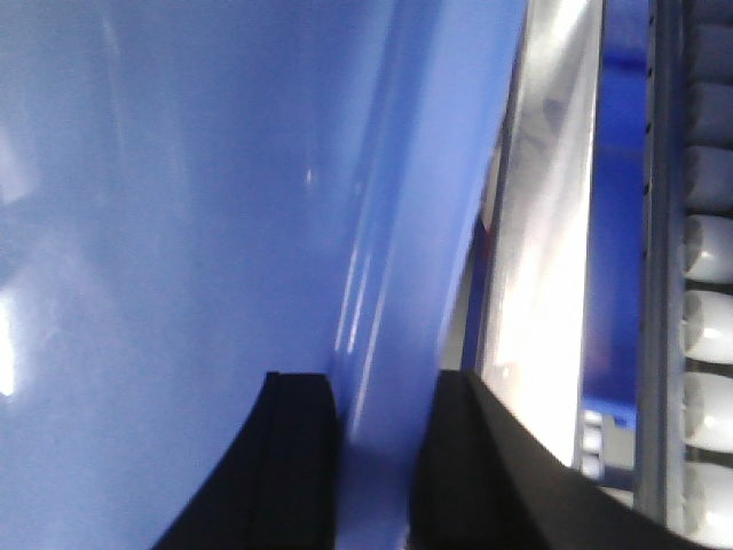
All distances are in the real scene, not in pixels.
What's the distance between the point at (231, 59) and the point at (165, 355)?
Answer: 9.7 centimetres
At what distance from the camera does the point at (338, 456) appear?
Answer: 9.2 centimetres
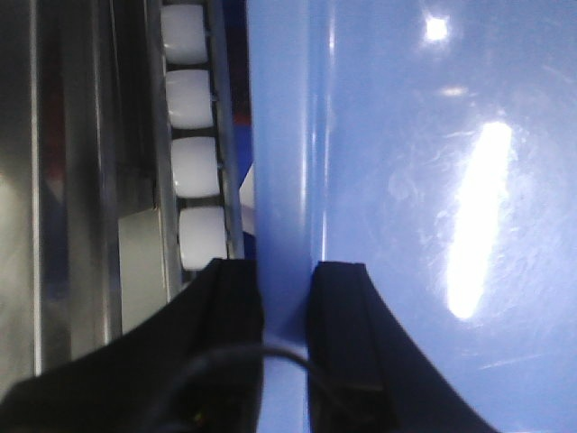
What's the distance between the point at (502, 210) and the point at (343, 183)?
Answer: 6.5 centimetres
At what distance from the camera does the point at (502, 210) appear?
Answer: 18.3 centimetres
